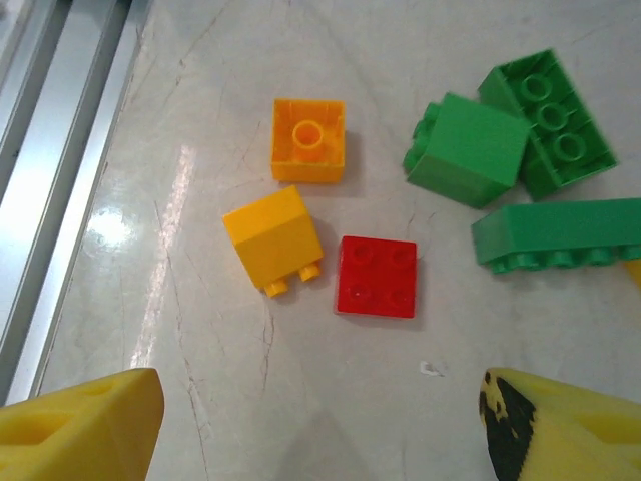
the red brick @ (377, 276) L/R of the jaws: right
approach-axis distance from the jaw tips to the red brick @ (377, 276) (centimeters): 7.0
